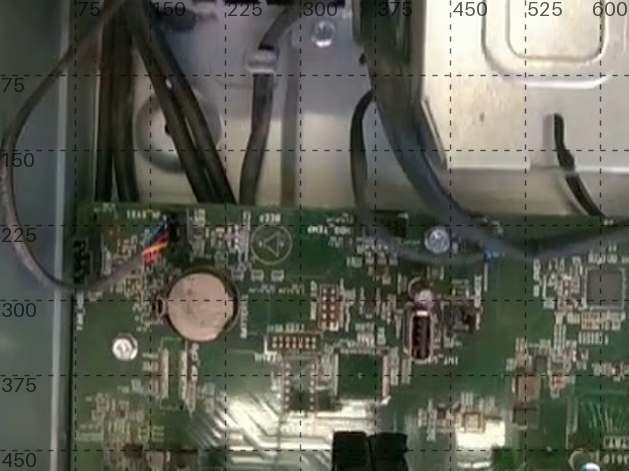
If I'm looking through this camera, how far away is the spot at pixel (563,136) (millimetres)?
122 mm
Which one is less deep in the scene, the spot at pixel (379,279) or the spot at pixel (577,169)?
the spot at pixel (577,169)
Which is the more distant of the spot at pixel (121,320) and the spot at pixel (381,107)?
the spot at pixel (121,320)
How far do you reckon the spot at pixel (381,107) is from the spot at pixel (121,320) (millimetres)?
115 mm
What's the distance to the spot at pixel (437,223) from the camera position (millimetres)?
204 mm
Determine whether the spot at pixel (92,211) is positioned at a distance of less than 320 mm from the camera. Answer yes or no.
yes
